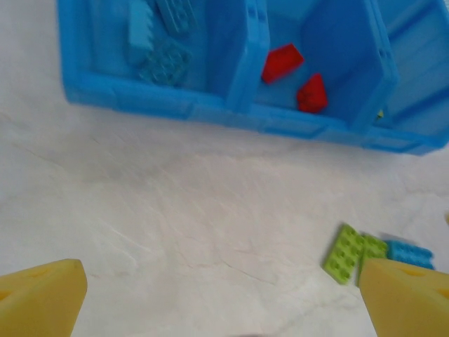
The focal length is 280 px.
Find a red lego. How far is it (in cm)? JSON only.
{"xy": [284, 59], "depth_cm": 36.3}
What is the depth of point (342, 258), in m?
0.310
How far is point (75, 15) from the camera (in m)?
0.197
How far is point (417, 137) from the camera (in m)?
0.355
